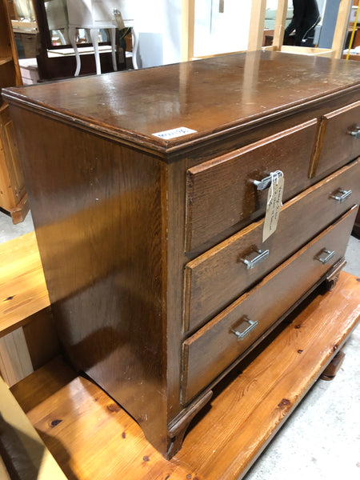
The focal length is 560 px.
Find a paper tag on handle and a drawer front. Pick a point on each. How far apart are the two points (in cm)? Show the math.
Paper tag on handle: at (274, 204), depth ~ 119.6 cm
Drawer front: at (237, 187), depth ~ 107.8 cm
Difference in the image plane ~ 9.4 cm
Depth difference = 119.6 - 107.8 = 11.8 cm
Distance = sqrt(difference in the image plane**2 + depth difference**2) = sqrt(9.4**2 + 11.8**2) = 15.1 cm
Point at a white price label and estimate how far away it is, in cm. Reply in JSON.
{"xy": [174, 133], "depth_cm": 94.9}
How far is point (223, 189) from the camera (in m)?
1.045
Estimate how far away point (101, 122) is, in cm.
98.1
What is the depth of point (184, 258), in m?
1.053
